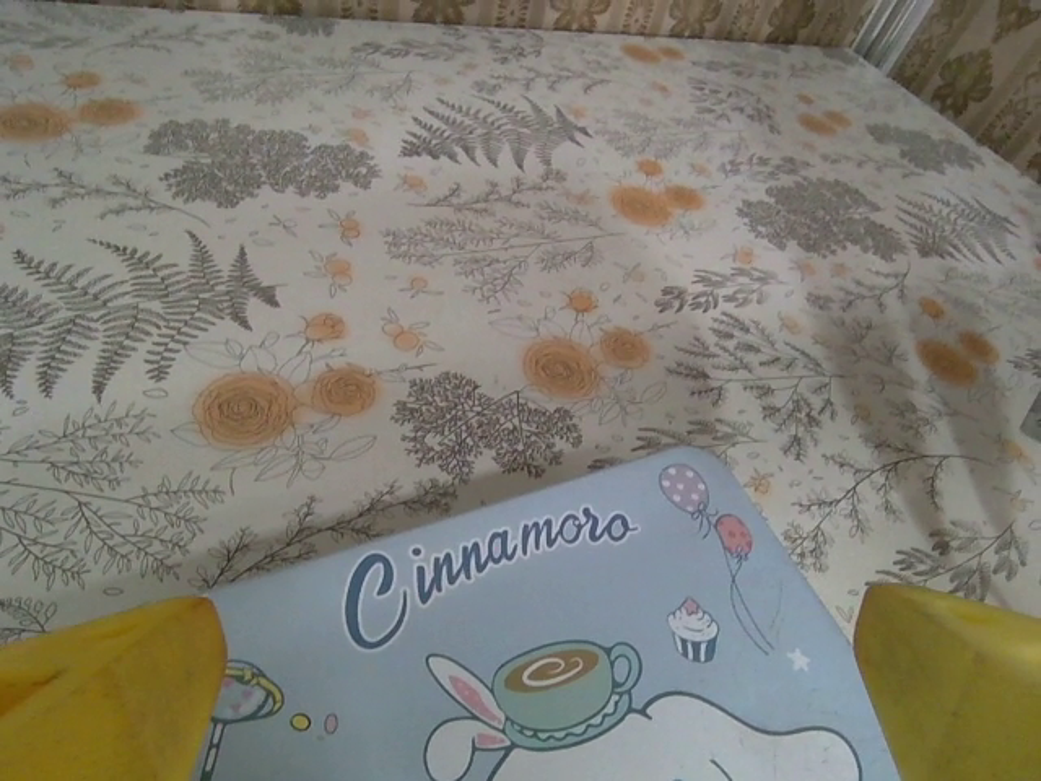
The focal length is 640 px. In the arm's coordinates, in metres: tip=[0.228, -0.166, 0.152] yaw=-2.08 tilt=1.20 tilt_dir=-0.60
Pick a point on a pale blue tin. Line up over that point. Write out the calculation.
Pale blue tin: pixel (553, 653)
Going straight down, the gripper lands at: (472, 735)
Gap right in the image ≈ 0.019 m
Gap up in the image ≈ 0.020 m
Image right, in the arm's axes = (cos(yaw), sin(yaw)) = (cos(-2.08), sin(-2.08)) = (-0.487, -0.873)
Image up, in the arm's axes = (-sin(yaw), cos(yaw)) = (0.873, -0.487)
Move = gap right · image right + gap up · image up = 0.019 · (-0.487, -0.873) + 0.020 · (0.873, -0.487) = (0.008, -0.026) m
Target = tip + move = (0.228, -0.166) + (0.008, -0.026) = (0.236, -0.192) m
Distance to move = √(0.008² + (-0.026)²) = 0.027 m
Already lined up (within 0.02 m)? 0.027 ≥ 0.02, so no
